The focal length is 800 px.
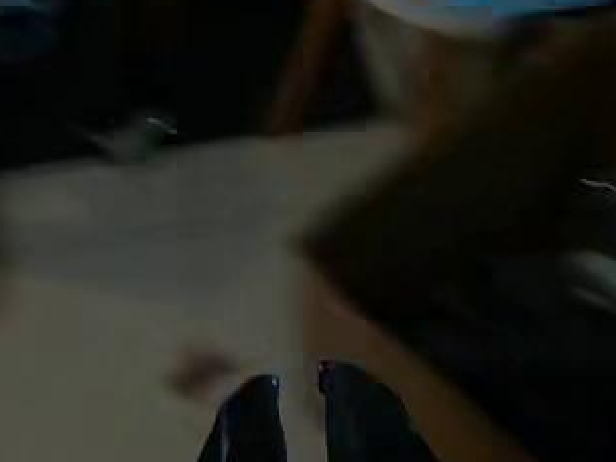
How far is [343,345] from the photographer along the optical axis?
39.5 cm

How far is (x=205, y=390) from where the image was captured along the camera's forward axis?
93.3cm

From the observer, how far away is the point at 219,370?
0.951 meters

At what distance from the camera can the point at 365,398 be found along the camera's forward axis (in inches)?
3.70

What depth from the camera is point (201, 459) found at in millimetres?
86
